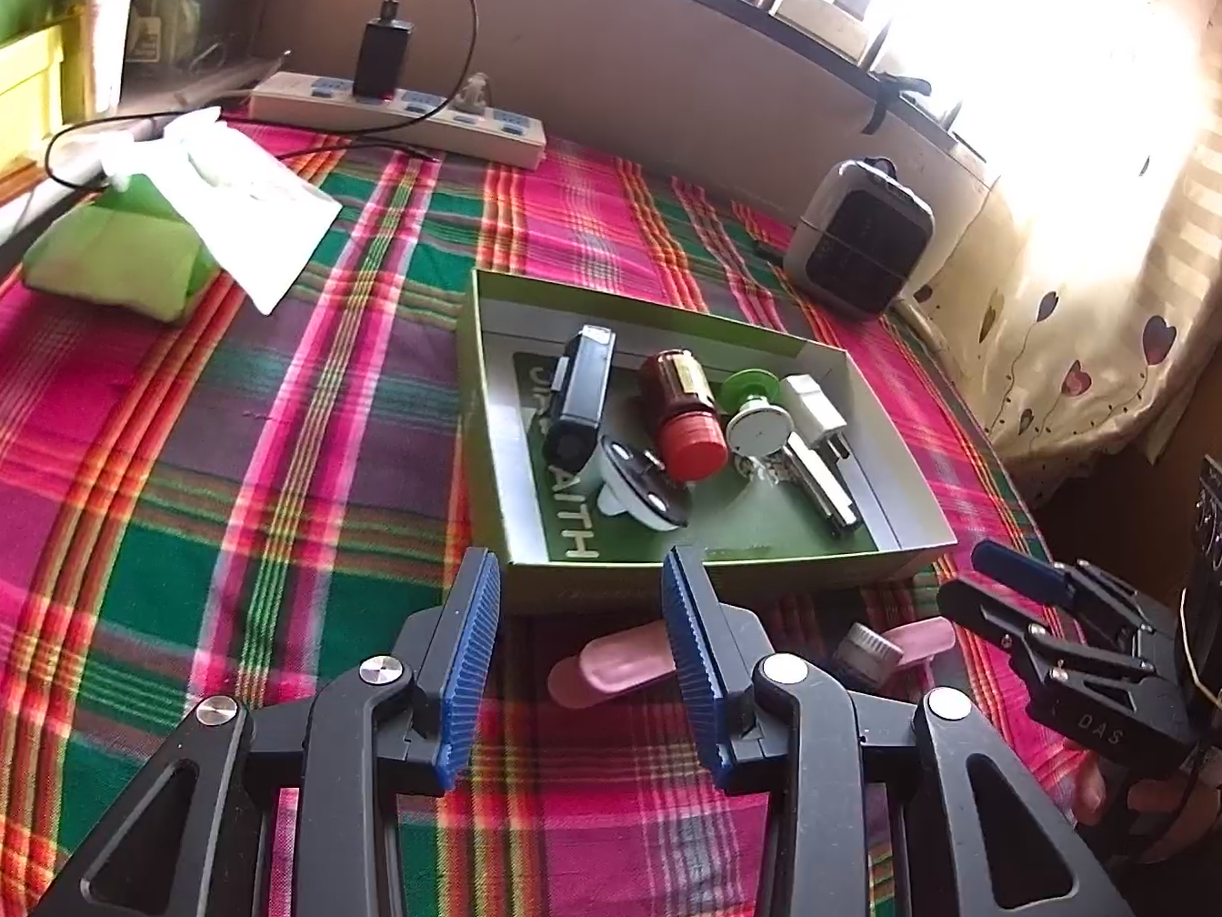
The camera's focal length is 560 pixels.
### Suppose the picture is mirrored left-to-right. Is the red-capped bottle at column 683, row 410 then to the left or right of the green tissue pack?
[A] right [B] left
B

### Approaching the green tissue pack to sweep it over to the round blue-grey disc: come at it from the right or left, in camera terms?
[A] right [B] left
B

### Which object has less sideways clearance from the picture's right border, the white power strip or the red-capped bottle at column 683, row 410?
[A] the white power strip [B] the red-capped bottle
B

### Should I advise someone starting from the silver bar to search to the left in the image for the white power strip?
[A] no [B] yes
B

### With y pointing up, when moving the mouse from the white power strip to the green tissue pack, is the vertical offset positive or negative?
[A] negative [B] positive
A

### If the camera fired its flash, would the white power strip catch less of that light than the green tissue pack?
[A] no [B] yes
B

